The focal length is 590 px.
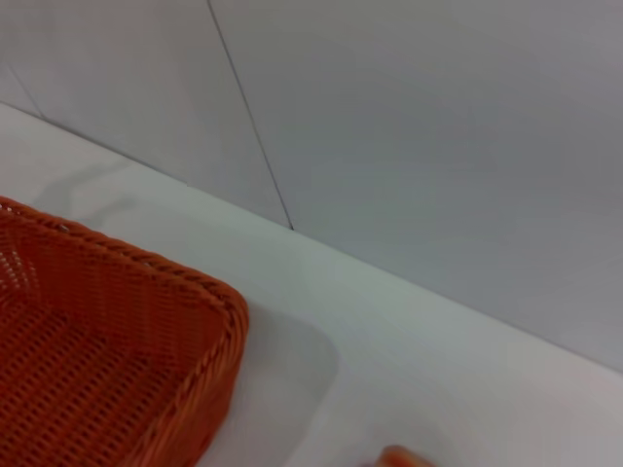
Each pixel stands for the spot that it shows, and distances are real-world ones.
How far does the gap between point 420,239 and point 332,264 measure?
0.09m

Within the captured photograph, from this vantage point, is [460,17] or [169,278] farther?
[169,278]

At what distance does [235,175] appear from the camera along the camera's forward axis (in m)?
0.49

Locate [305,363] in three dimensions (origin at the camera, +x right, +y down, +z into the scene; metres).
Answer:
(-0.009, 0.088, 0.404)

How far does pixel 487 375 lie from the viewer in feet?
1.22

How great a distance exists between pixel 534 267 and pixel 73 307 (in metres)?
0.33

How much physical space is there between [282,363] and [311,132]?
0.16 meters

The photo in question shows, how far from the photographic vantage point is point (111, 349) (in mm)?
432

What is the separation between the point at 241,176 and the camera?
486 mm

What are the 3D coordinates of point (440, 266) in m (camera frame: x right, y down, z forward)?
(0.083, 0.021, 0.398)

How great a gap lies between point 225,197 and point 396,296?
191 mm

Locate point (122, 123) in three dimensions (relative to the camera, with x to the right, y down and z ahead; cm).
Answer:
(-18.7, -10.7, 56.5)

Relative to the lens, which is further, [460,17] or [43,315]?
[43,315]

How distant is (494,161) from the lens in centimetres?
30.5

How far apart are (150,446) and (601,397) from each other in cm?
25.5

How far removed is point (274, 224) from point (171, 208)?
0.11 m

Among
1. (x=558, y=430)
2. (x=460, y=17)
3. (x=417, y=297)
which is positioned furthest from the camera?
(x=417, y=297)

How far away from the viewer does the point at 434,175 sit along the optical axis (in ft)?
1.12

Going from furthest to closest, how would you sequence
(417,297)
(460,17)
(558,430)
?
(417,297)
(558,430)
(460,17)

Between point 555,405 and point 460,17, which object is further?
point 555,405

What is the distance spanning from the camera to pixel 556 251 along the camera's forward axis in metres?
0.32

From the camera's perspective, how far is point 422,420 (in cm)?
36.1

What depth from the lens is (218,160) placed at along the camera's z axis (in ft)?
1.62
